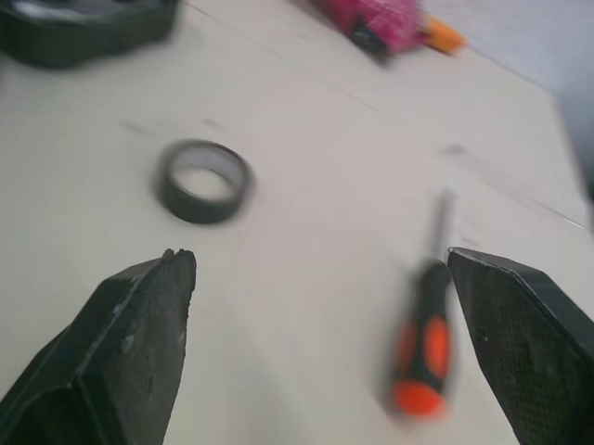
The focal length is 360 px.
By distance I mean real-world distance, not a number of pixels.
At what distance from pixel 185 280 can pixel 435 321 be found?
12.8cm

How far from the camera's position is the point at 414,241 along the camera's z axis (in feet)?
0.722

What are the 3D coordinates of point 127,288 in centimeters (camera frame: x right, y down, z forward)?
(-3.1, 1.2, 6.7)

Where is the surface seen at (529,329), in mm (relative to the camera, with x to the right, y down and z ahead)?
(43, 19, 65)

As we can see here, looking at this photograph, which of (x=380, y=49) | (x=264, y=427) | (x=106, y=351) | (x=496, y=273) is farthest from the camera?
(x=380, y=49)

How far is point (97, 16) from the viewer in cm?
23.1

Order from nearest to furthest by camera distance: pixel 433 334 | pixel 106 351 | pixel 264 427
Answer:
pixel 106 351 < pixel 264 427 < pixel 433 334

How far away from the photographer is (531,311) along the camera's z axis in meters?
0.064

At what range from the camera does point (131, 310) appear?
0.205ft

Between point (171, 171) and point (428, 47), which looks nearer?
point (171, 171)

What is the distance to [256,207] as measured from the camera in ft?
0.647

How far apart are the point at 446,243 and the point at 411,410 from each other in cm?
11.6

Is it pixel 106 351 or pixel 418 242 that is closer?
pixel 106 351

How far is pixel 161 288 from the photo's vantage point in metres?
0.074

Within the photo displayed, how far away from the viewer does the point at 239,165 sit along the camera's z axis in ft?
0.687

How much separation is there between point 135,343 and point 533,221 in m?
0.309

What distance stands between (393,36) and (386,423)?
414mm

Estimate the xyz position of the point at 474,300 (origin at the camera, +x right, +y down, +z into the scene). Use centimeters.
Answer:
(4.3, 1.8, 8.5)

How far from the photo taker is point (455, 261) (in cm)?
9.5

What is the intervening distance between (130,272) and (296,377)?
8.7cm

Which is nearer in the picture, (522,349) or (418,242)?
(522,349)

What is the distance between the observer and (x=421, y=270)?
204 mm

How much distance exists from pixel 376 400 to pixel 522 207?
0.749 feet
